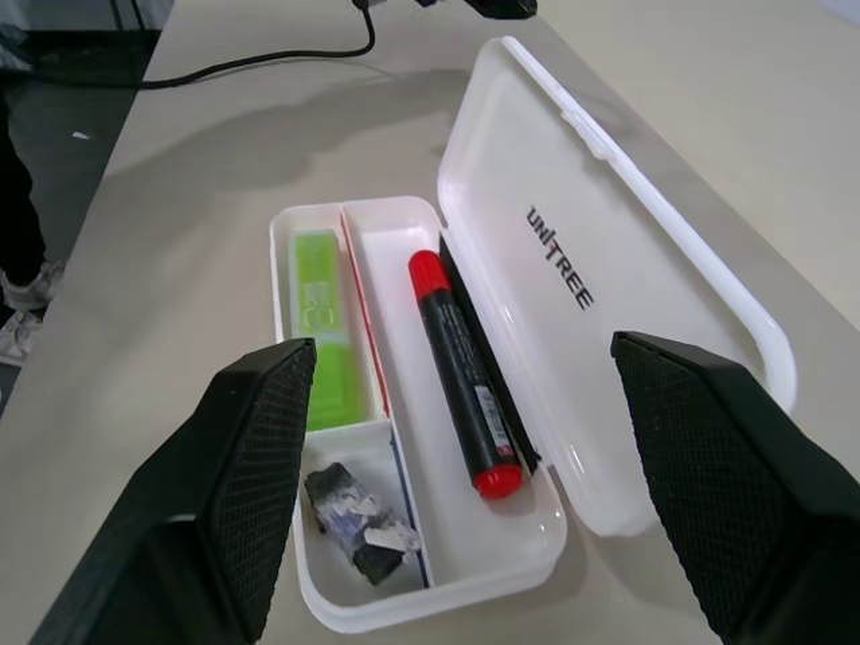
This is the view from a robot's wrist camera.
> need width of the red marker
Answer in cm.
1.6 centimetres
